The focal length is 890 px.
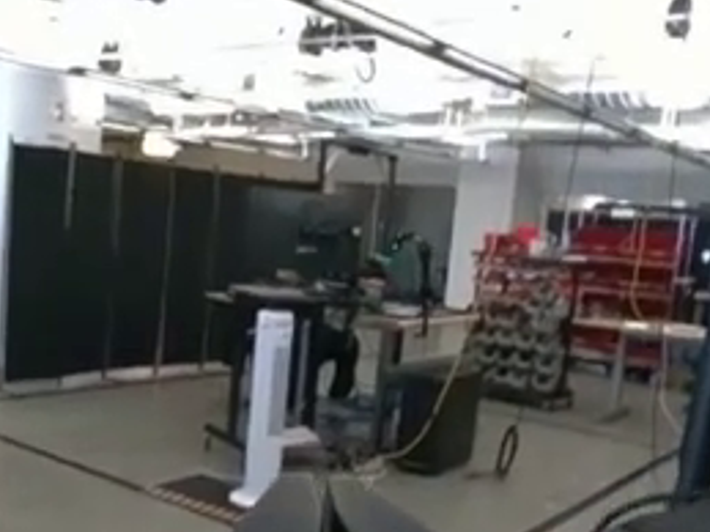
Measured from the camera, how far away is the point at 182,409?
529.0 cm

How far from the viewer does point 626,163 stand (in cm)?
554.5

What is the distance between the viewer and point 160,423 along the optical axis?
194.10 inches

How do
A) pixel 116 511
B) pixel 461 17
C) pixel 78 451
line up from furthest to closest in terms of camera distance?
pixel 461 17, pixel 78 451, pixel 116 511

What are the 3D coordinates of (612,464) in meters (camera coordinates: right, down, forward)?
(1.338, 1.056, 4.781)

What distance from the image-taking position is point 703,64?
5380 millimetres

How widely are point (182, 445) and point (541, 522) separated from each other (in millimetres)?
1892

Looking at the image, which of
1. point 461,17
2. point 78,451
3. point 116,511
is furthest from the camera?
point 461,17

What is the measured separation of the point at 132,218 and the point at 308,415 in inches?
82.40

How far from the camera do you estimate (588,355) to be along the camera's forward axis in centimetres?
552.3

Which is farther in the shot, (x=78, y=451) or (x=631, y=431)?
(x=631, y=431)

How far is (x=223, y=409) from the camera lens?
530.6 cm

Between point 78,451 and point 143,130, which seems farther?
point 143,130

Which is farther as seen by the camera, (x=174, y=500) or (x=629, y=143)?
(x=629, y=143)

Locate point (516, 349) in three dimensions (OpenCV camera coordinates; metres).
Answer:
(0.937, 0.508, 5.391)

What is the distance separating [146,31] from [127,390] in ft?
7.404

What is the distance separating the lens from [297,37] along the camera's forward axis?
546.6cm

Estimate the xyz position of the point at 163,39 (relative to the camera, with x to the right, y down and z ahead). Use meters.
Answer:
(-1.187, -1.374, 5.476)

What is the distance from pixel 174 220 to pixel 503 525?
10.211 ft

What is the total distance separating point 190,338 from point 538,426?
235.2 centimetres

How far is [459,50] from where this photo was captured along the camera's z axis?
16.540ft

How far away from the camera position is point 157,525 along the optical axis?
351.9 cm

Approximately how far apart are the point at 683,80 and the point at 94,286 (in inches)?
145.34
